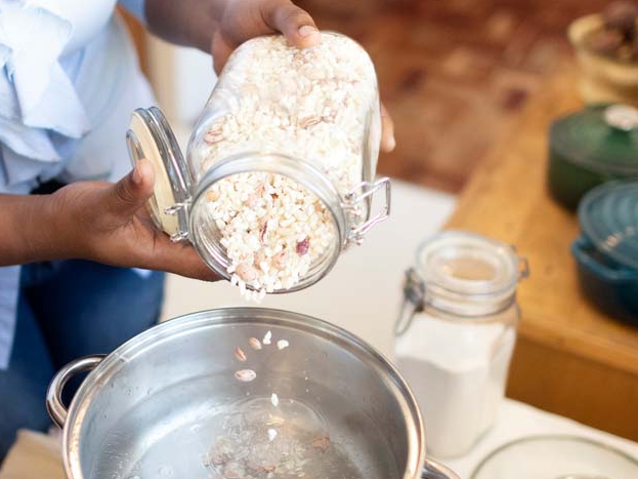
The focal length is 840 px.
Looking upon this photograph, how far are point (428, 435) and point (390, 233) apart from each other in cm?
121

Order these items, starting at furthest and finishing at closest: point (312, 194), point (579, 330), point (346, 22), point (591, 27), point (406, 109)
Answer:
point (346, 22), point (406, 109), point (591, 27), point (579, 330), point (312, 194)

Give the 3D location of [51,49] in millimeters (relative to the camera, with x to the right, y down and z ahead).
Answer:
(-244, -173, 752)

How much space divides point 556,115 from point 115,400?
1.19 meters

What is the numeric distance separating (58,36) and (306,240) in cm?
33

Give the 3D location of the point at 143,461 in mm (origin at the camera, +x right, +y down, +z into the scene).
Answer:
(-131, 166, 614)

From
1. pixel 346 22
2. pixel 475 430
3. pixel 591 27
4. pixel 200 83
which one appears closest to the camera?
pixel 475 430

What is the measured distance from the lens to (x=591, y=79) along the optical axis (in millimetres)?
1542

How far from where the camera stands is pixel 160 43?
2137 millimetres

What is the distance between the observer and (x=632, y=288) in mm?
1019

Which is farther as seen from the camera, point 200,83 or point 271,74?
point 200,83

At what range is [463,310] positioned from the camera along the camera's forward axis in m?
0.87

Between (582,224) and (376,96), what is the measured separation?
461 millimetres

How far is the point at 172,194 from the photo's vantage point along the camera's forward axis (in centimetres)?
64

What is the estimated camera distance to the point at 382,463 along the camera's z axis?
0.60 meters

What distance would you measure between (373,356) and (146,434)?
0.18 metres

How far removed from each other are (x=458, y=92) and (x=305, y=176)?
2417 millimetres

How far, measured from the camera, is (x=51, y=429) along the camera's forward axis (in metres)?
1.10

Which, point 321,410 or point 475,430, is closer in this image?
point 321,410

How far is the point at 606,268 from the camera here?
1.03m

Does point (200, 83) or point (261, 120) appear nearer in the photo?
point (261, 120)

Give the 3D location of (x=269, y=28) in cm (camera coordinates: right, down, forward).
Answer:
(-4, -19, 74)

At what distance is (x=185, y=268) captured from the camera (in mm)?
672
